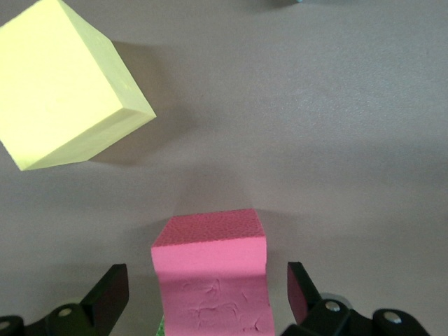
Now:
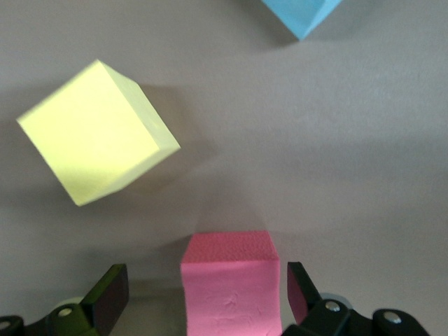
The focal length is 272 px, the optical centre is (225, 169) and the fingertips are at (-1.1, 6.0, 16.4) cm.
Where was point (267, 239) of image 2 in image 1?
[253, 217]
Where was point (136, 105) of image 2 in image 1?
[101, 56]
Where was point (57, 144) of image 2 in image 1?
out of view
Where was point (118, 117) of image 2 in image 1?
[75, 65]
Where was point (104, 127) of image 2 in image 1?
[56, 77]
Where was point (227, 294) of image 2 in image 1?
[207, 280]
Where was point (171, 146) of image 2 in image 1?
[142, 110]
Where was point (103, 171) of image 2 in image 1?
[54, 131]
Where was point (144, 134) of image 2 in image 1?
[105, 88]
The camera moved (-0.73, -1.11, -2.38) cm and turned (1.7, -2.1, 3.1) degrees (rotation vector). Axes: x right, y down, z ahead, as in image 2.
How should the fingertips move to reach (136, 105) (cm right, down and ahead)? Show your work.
Same point in image 1: (101, 56)
Lens distortion: small
Without the rotation = (101, 56) rotated by (-1.7, 2.1, -3.1) degrees = (109, 73)
Disparity in y = 73 - 105 = -32 px
Pixels from centre = 73 - 169 = -96 px
Depth = (focal length × move down - pixels from centre × move ahead) / disparity = (272 × (-1.11) - (-96) × (-2.38)) / (-32) = (-301.92 - 228.48) / (-32) = -530.4 / (-32) = 16.6 cm
Right of the camera = (x - centre x) × depth / focal length = (136 - 225) × 16.6 / 272 = -5.4 cm
Down from the camera = (y - centre y) × depth / focal length = (105 - 169) × 16.6 / 272 = -3.9 cm
Offset = (right, down, depth) - fingertips = (-5.4, -3.9, 16.6) - (-1.1, 6.0, 16.4) = (-4.3, -9.9, 0.2) cm
Would the fingertips close on that exact spot? no
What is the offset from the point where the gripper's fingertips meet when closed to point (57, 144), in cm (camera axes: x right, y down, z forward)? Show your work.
Same point in image 1: out of view, so can't triangulate
Estimated depth ≈ 15.3 cm
Right of the camera ≈ -9.6 cm
Down from the camera ≈ -1.4 cm
Offset = (right, down, depth) - fingertips = (-9.6, -1.4, 15.3) - (-1.1, 6.0, 16.4) = (-8.5, -7.4, -1.1) cm
Would the fingertips close on that exact spot? no
